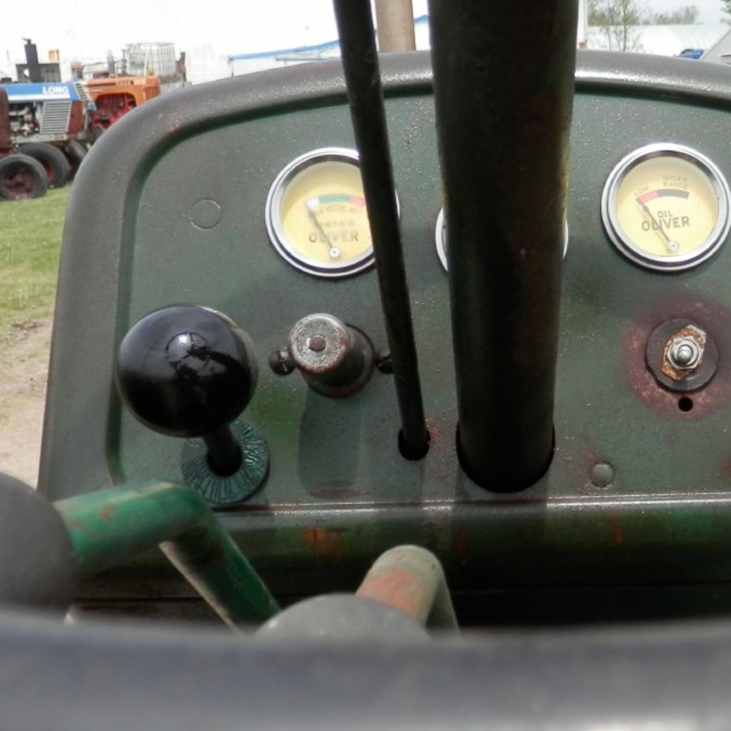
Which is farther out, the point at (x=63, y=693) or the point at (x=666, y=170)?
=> the point at (x=666, y=170)
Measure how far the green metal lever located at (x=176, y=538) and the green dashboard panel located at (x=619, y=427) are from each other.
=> 20.3 centimetres
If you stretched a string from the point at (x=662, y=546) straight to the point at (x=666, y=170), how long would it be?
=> 16.6 centimetres
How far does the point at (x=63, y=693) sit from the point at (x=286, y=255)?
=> 25.3 centimetres
